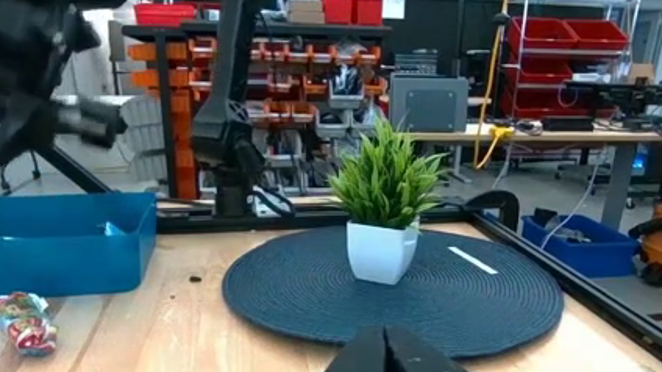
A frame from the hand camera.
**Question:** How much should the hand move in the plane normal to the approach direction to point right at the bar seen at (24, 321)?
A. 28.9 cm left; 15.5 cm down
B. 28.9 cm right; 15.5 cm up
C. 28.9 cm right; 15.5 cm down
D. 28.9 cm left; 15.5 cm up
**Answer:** A

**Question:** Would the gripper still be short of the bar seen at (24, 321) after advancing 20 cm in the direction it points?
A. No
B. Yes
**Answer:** B

